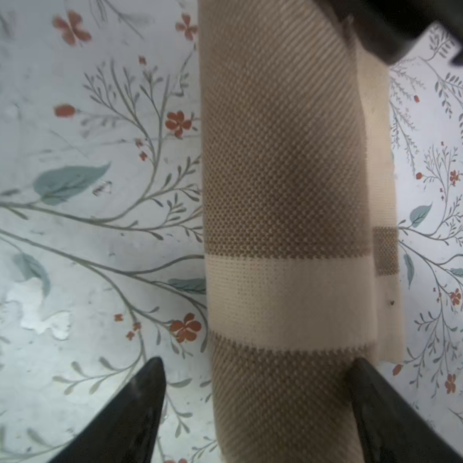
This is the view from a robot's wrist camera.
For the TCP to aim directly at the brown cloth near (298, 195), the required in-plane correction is 13 millimetres right and 57 millimetres up.
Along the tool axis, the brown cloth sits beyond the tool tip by 23 millimetres.
